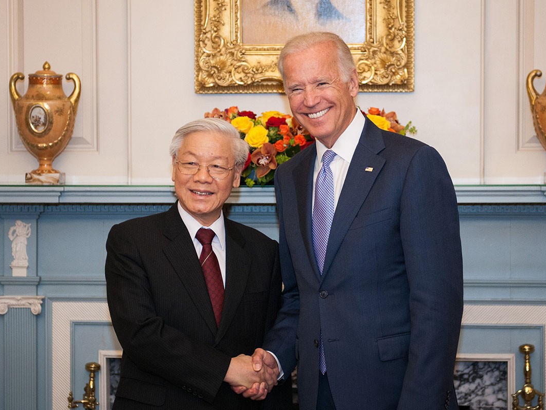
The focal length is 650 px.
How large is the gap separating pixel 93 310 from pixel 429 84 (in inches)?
84.9

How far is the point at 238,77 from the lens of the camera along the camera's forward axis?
351 centimetres

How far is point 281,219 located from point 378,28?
158cm

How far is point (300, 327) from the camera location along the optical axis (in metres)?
2.14

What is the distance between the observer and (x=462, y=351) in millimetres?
3377

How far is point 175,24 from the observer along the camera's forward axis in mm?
3568

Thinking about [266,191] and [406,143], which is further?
[266,191]

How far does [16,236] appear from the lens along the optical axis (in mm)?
3505

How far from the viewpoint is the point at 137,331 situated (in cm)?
208

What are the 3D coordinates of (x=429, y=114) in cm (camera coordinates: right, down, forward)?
(83, -48, 346)

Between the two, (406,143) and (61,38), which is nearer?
(406,143)

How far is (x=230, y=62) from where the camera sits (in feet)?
11.6

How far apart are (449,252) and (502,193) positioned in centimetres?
134

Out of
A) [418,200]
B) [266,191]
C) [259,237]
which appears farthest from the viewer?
[266,191]

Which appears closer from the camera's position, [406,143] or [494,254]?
[406,143]

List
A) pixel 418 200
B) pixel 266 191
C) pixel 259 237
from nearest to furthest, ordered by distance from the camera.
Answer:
pixel 418 200, pixel 259 237, pixel 266 191

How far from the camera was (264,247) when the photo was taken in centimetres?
240

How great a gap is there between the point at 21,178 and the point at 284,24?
167 centimetres

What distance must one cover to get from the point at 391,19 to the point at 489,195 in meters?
1.07

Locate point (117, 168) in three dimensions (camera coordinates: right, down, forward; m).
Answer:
(-0.85, -0.20, 3.61)

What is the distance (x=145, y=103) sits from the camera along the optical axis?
3.56 meters

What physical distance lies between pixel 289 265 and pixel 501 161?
162cm

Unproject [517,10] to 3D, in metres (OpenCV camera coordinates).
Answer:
(1.28, -1.02, 3.40)
